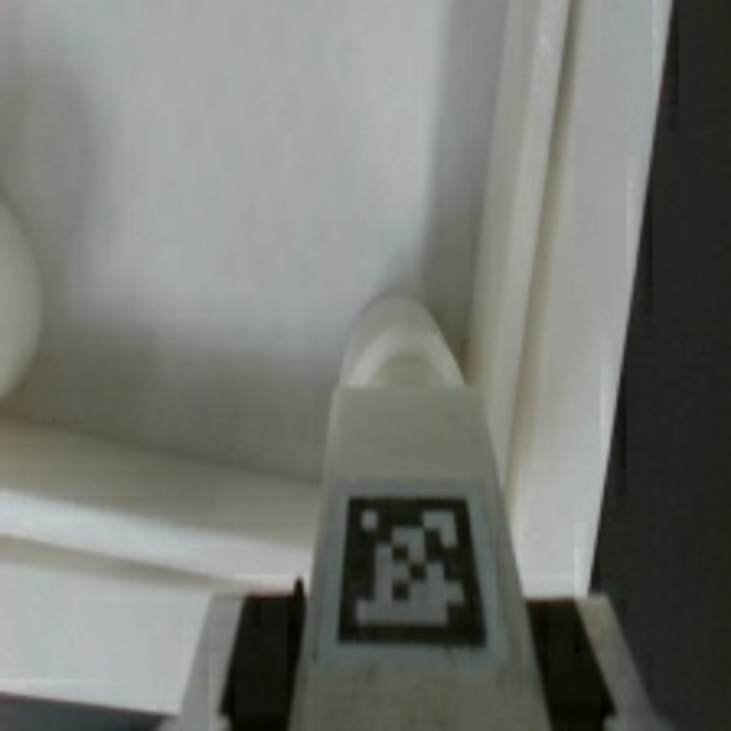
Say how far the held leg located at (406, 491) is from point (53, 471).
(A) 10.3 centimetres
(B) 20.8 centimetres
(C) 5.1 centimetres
(A) 10.3 centimetres
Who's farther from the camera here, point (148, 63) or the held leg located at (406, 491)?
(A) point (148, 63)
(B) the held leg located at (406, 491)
(A) point (148, 63)
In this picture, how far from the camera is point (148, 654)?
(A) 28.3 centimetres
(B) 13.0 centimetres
(B) 13.0 centimetres
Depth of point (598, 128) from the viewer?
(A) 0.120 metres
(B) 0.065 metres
(A) 0.120 metres
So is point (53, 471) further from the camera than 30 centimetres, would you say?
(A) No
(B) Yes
(A) No
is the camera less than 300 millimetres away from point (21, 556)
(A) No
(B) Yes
(B) Yes
